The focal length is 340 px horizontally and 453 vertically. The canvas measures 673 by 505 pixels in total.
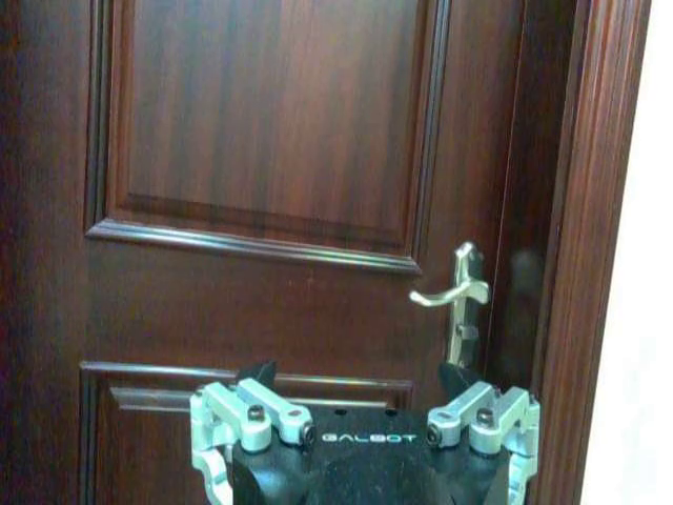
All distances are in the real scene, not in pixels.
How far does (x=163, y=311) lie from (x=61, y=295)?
4.78 inches

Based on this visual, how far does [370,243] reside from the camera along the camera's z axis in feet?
1.598

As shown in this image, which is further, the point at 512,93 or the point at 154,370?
the point at 512,93

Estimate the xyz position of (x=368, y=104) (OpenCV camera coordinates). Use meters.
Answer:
(0.037, -0.157, 0.471)

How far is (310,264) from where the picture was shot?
472mm

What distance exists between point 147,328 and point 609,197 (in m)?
0.591

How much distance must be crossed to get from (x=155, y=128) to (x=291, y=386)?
312 mm

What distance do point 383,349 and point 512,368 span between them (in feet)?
0.583

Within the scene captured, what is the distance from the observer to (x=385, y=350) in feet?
1.638

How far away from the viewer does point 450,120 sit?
1.610 feet

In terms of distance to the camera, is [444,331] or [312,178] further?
[444,331]

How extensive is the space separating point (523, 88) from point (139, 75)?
1.684 ft

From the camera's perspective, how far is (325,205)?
18.61 inches

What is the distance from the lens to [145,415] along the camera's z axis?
45.4 cm

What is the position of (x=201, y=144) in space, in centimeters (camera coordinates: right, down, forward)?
(-18.2, -10.8, 44.1)

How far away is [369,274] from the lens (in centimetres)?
48.6

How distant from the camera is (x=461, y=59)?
0.486 metres

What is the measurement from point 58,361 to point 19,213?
0.144 m

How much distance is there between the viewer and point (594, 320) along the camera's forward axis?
1.357 feet

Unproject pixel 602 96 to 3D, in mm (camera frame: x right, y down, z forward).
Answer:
(308, -142, 401)
